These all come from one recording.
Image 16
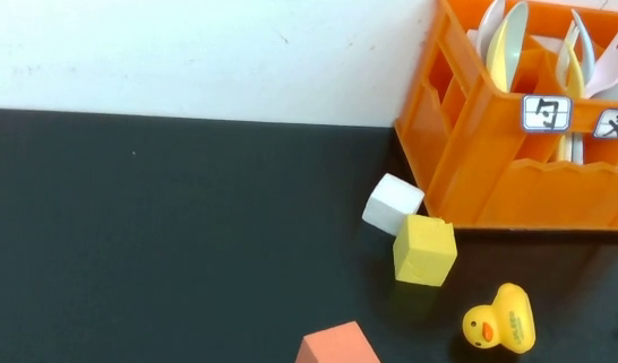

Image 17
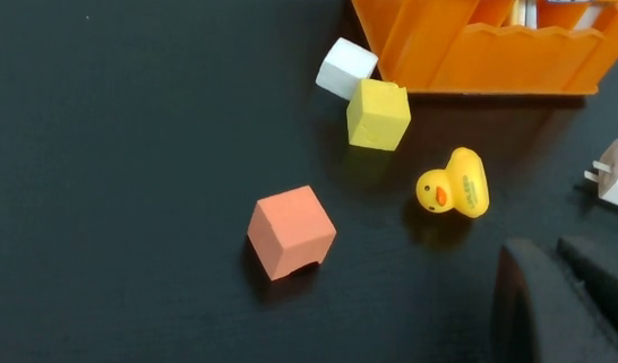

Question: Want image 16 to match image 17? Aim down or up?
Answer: down

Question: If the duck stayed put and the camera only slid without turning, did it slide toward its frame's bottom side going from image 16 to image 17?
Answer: yes

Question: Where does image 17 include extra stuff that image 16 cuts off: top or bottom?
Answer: bottom

